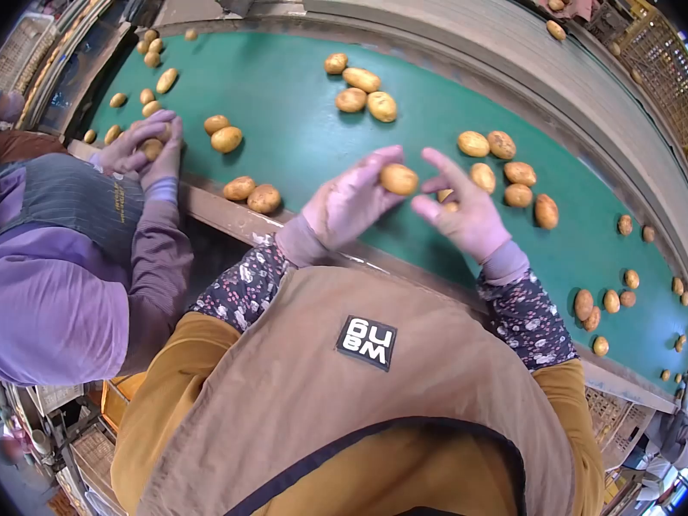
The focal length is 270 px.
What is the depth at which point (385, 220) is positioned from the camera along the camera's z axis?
398 millimetres

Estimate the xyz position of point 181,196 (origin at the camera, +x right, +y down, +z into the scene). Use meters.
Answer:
(-0.281, -0.109, 0.390)

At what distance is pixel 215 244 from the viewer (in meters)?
0.494

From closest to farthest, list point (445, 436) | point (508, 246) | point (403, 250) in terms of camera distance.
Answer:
1. point (445, 436)
2. point (508, 246)
3. point (403, 250)

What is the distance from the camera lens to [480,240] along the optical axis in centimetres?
26.0

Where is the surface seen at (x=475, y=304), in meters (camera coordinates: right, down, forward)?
(0.198, 0.069, 0.363)

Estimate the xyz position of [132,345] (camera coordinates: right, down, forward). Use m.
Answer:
(-0.222, 0.090, 0.202)

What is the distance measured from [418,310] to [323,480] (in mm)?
167

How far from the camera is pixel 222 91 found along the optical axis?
0.412 m

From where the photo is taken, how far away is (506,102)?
1.219 ft

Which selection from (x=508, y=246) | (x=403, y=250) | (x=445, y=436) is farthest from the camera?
(x=403, y=250)

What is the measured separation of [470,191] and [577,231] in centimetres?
33.4

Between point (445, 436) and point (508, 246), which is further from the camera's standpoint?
point (508, 246)

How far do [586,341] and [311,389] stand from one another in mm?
593

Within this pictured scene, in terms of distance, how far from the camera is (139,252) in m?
0.274

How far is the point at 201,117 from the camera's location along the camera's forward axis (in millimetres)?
421

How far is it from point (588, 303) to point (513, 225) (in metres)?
0.228

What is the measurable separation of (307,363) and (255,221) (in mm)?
273

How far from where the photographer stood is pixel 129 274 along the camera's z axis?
0.899ft

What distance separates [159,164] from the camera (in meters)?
0.312

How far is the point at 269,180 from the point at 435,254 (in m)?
0.298
